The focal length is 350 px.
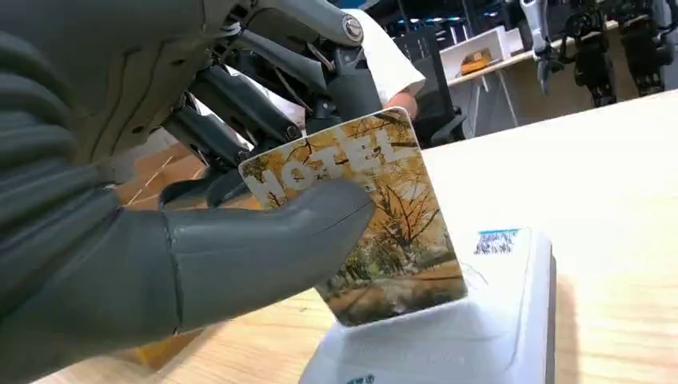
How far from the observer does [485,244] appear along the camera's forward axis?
0.164m
